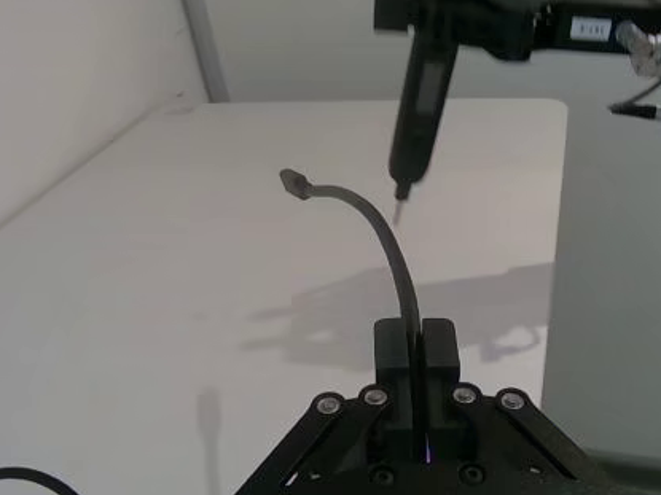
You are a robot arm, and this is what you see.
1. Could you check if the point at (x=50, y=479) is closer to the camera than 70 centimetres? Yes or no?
yes
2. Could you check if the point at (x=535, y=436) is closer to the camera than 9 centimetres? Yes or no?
no
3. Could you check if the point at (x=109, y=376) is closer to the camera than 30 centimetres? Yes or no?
no
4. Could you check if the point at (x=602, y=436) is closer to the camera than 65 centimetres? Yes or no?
no
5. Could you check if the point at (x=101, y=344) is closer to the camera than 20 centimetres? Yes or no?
no
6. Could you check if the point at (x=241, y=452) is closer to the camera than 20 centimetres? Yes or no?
no
